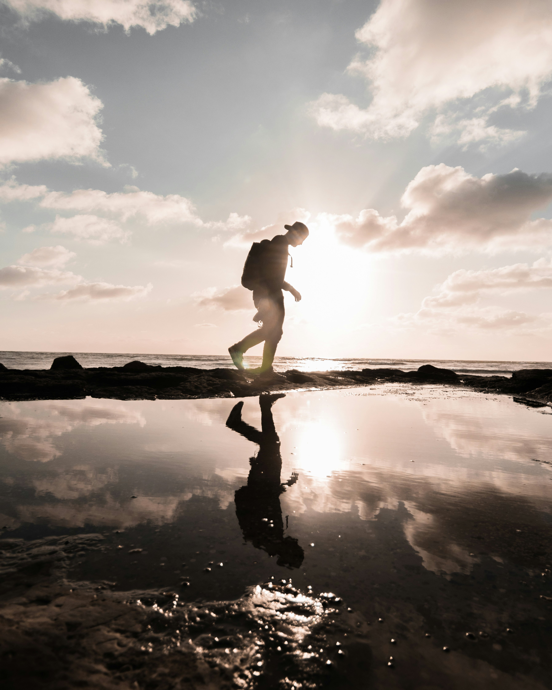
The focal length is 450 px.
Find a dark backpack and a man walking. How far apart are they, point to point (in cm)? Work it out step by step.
Dark backpack: at (254, 264), depth ≈ 458.4 cm
Man walking: at (268, 294), depth ≈ 463.2 cm
Difference across the image ≈ 32.7 cm
Depth difference = 463.2 − 458.4 = 4.8 cm
Total distance = √(difference across the image² + depth difference²) = √(32.7² + 4.8²) = 33.1 cm
